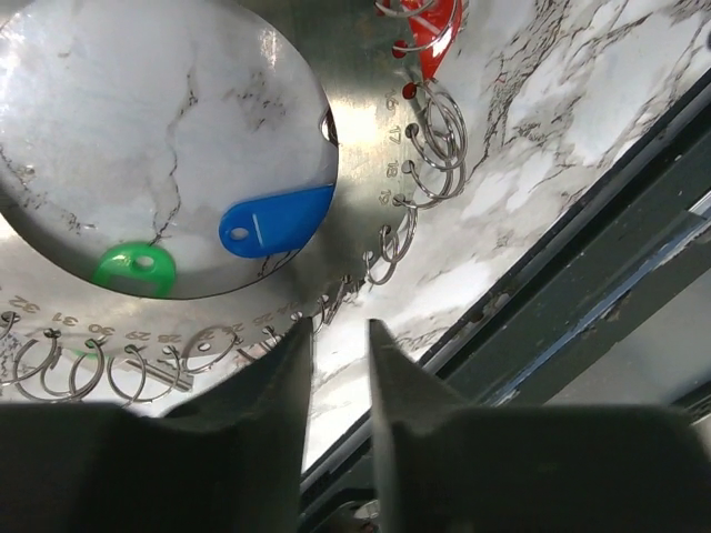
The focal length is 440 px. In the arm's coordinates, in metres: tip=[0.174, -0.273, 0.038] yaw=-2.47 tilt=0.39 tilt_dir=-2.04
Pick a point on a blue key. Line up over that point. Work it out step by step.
Blue key: pixel (278, 220)
Spot straight below the gripper: (327, 299)
Offset right in the image ≈ -0.012 m
Offset up in the image ≈ 0.033 m
Image right, in the arm's axes = (cos(yaw), sin(yaw)) = (cos(-2.47), sin(-2.47)) = (-0.783, -0.622)
Image up, in the arm's axes = (-sin(yaw), cos(yaw)) = (0.622, -0.783)
Move = offset right × image right + offset up × image up = -0.012 × (-0.783, -0.622) + 0.033 × (0.622, -0.783) = (0.030, -0.018) m
New position = tip + move = (0.174, -0.273) + (0.030, -0.018) = (0.204, -0.291) m
Length of the move = √(0.030² + (-0.018)²) = 0.035 m
Lined up before the move (within 0.02 m)? 0.035 ≥ 0.02, so no
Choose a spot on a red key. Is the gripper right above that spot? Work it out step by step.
Red key: pixel (431, 24)
Spot straight below the gripper: (327, 299)
Offset right in the image ≈ 0.032 m
Offset up in the image ≈ 0.088 m
Image right, in the arm's axes = (cos(yaw), sin(yaw)) = (cos(-2.47), sin(-2.47)) = (-0.783, -0.622)
Image up, in the arm's axes = (-sin(yaw), cos(yaw)) = (0.622, -0.783)
Move = offset right × image right + offset up × image up = 0.032 × (-0.783, -0.622) + 0.088 × (0.622, -0.783) = (0.030, -0.089) m
New position = tip + move = (0.174, -0.273) + (0.030, -0.089) = (0.204, -0.362) m
Length of the move = √(0.030² + (-0.089)²) = 0.094 m
Lined up (within 0.02 m)? 0.094 ≥ 0.02, so no
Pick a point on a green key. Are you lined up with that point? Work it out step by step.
Green key: pixel (136, 269)
Spot straight below the gripper: (327, 299)
Offset right in the image ≈ -0.058 m
Offset up in the image ≈ 0.025 m
Image right, in the arm's axes = (cos(yaw), sin(yaw)) = (cos(-2.47), sin(-2.47)) = (-0.783, -0.622)
Image up, in the arm's axes = (-sin(yaw), cos(yaw)) = (0.622, -0.783)
Move = offset right × image right + offset up × image up = -0.058 × (-0.783, -0.622) + 0.025 × (0.622, -0.783) = (0.061, 0.017) m
New position = tip + move = (0.174, -0.273) + (0.061, 0.017) = (0.235, -0.256) m
Length of the move = √(0.061² + 0.017²) = 0.063 m
Lined up (within 0.02 m)? 0.063 ≥ 0.02, so no
